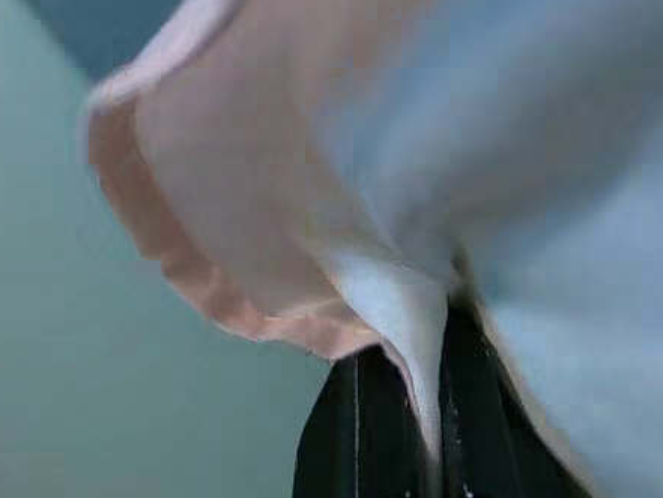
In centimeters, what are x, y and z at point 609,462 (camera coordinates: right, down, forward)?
(3.4, 2.6, 7.3)

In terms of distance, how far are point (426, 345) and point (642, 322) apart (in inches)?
1.05

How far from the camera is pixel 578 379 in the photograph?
3.00 inches

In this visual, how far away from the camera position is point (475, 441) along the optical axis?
0.229ft

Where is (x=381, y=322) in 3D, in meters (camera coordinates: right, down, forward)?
(0.007, 0.010, 0.083)

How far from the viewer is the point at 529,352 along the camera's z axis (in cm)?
8.0

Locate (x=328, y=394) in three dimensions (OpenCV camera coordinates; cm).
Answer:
(0.0, 1.9, 8.0)

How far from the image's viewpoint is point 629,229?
0.07m

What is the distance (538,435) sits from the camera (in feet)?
0.24

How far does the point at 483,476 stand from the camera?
0.07m

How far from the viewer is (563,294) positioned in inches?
3.11

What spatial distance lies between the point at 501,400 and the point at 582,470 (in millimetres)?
14

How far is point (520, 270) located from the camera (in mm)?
82

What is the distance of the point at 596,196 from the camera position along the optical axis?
7.5 cm
